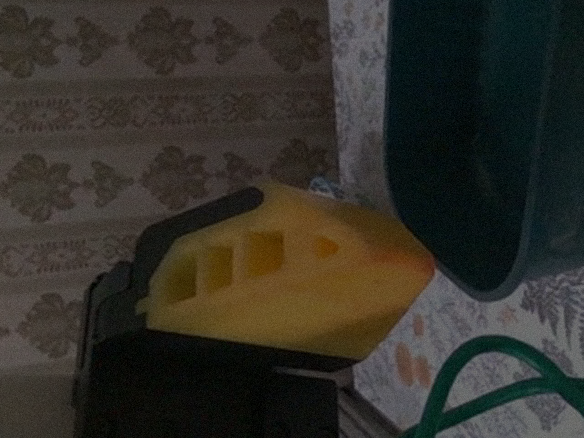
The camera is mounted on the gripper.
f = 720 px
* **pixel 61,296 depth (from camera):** 76.1 cm
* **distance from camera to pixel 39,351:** 75.9 cm
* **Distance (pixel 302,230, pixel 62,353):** 68.6 cm
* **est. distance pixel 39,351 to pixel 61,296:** 6.0 cm
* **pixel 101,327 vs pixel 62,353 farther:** pixel 62,353
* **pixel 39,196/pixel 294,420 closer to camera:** pixel 294,420
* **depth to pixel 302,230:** 13.7 cm
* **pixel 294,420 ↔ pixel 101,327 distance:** 5.4 cm
